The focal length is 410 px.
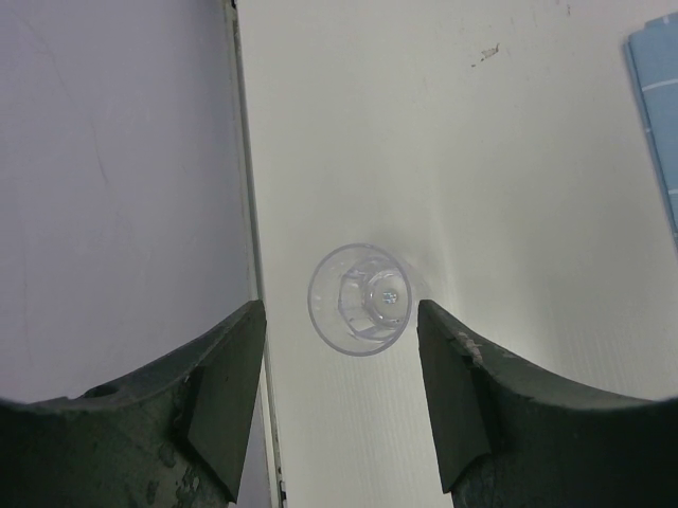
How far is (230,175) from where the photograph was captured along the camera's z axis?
1.747 feet

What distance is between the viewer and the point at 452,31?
38.8cm

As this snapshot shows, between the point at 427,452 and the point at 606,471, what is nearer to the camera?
the point at 606,471

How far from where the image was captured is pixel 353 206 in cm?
41.7

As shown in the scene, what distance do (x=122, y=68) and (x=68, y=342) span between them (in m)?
0.271

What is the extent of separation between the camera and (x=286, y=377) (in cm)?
43.7

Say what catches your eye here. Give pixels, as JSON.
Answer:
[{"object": "clear glass tumbler", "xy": [357, 301]}]

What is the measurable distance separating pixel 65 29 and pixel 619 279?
51.0 cm

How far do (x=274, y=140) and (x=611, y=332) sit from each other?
1.227ft

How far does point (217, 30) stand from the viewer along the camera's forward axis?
1.842 feet

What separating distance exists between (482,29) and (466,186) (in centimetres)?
14.7

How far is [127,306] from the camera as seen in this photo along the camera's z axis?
37.2cm

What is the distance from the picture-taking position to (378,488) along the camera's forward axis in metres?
0.384

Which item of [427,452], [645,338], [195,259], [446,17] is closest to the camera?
[645,338]

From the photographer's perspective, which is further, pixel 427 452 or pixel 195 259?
pixel 195 259

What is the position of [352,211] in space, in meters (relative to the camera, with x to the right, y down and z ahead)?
(0.007, -0.042, 0.418)

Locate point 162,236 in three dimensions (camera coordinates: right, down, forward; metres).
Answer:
(-0.186, -0.017, 0.420)

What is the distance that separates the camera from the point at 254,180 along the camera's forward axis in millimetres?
475
